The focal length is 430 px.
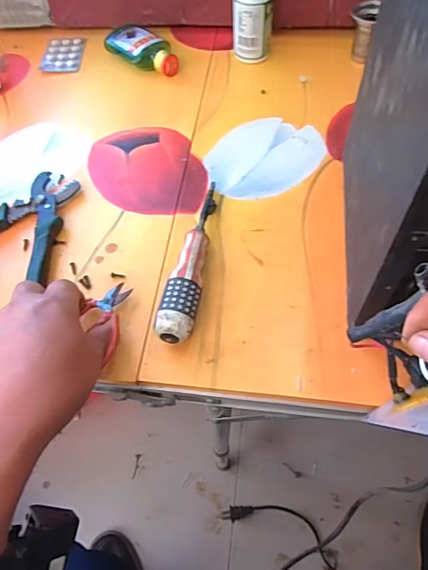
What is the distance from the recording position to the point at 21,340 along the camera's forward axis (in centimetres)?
27.4

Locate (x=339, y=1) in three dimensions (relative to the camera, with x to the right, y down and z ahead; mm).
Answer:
(165, -373, 565)

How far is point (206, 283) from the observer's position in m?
0.401

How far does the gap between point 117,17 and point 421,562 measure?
37.92 inches

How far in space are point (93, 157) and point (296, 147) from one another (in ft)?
0.777

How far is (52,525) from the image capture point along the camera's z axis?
273 mm

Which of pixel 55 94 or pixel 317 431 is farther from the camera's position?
pixel 317 431

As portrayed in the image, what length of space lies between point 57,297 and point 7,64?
1.551 ft

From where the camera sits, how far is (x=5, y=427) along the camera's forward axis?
0.242 m

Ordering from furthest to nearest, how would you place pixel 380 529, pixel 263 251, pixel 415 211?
pixel 380 529, pixel 263 251, pixel 415 211

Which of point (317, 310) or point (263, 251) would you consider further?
point (263, 251)

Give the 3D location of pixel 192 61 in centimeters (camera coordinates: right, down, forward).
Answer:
(-2.9, -30.4, 58.6)

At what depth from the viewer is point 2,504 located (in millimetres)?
236

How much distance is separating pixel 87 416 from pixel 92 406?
20 millimetres

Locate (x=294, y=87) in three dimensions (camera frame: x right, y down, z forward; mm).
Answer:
(103, -255, 553)

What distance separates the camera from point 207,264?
0.411 metres

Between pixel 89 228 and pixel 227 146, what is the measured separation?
18.4cm

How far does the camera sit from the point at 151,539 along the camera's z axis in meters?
0.771

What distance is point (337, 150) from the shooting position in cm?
48.7

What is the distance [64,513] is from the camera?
0.285 meters

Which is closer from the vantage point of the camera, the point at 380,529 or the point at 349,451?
the point at 380,529

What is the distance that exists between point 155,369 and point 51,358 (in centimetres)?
10.5

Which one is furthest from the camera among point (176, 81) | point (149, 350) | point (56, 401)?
point (176, 81)
